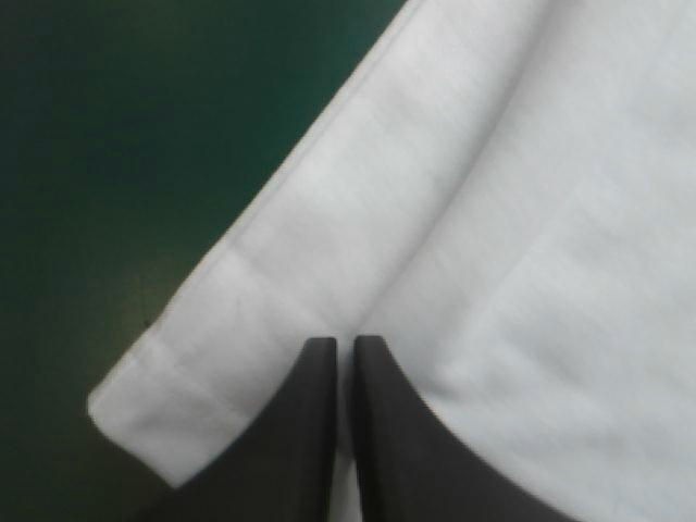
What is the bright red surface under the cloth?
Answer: It's dark green, not bright red
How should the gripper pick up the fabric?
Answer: Pinch a fold or edge gently
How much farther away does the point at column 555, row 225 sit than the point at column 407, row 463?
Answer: 5.2 centimeters
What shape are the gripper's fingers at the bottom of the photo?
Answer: They taper to narrow, blunt tips that sit side by side.
